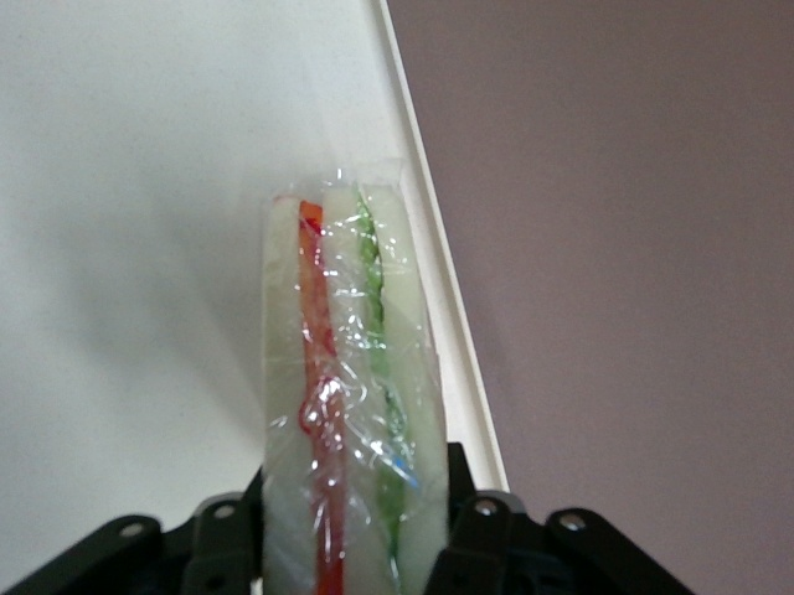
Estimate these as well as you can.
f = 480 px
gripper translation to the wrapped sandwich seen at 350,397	left 0.3 cm, then up 3.2 cm, then back 2.9 cm
